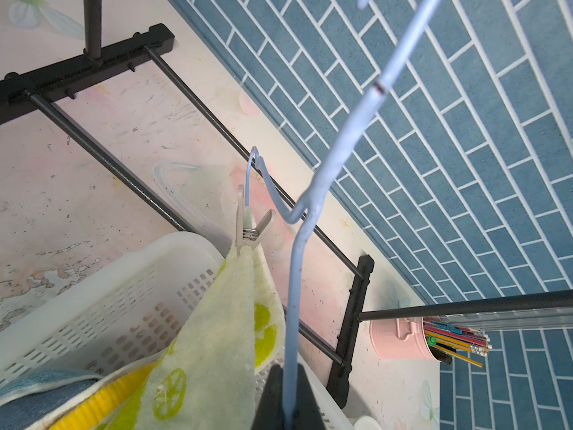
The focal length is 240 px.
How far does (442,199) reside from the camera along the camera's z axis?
1.774ft

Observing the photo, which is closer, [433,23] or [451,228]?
[433,23]

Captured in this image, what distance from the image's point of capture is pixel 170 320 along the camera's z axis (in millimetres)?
279

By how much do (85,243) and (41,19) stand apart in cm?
28.6

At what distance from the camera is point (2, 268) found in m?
0.223

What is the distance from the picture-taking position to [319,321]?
42.9 cm

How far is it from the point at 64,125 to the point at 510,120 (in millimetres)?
650

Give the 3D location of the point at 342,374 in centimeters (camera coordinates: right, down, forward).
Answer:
(9.4, 25.0, 38.8)

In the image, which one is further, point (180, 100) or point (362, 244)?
point (362, 244)

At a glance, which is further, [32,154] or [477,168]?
[477,168]

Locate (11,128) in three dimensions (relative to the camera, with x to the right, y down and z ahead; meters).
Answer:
(-0.296, -0.088, 0.266)

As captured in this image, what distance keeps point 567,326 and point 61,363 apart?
0.934 metres

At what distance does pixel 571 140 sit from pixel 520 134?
0.068 metres

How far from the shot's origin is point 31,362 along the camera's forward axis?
0.173m

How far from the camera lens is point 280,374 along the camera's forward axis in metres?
0.082

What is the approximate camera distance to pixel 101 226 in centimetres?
28.2

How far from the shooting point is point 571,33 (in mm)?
333

